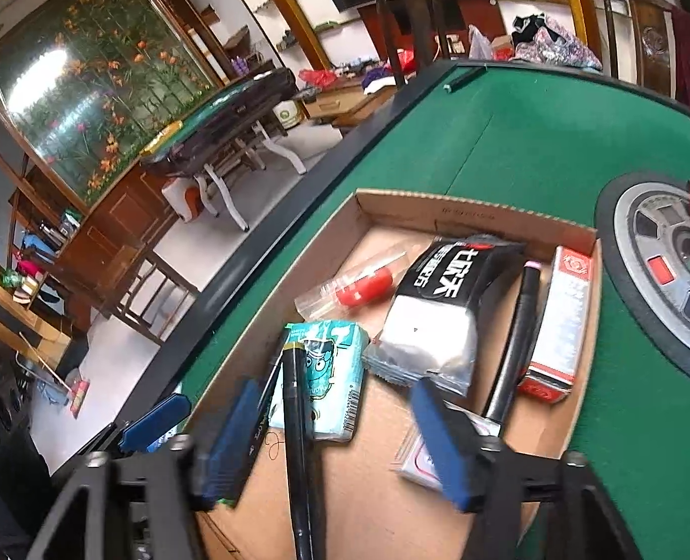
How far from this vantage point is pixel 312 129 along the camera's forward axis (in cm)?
252.4

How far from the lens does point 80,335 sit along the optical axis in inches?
83.34

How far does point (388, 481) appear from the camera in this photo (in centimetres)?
14.8

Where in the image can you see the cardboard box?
(479, 216)

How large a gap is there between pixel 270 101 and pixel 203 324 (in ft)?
5.414

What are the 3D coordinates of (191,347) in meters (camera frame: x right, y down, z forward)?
(-0.153, 0.066, 0.277)

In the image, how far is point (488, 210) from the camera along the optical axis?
195mm

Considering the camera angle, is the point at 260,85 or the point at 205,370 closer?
the point at 205,370

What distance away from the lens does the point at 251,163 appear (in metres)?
2.410

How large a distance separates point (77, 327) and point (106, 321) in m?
0.509

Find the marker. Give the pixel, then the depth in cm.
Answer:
(301, 456), 15.6 cm

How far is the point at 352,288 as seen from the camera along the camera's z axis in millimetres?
220

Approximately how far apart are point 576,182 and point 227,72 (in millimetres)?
3400

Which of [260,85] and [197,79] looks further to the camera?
[197,79]

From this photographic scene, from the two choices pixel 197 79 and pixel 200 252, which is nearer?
pixel 200 252

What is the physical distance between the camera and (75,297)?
217.6 cm

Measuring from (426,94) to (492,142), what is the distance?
0.690ft

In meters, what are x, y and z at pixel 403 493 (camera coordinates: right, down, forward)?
(0.034, 0.118, 0.141)

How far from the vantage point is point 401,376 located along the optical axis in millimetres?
155
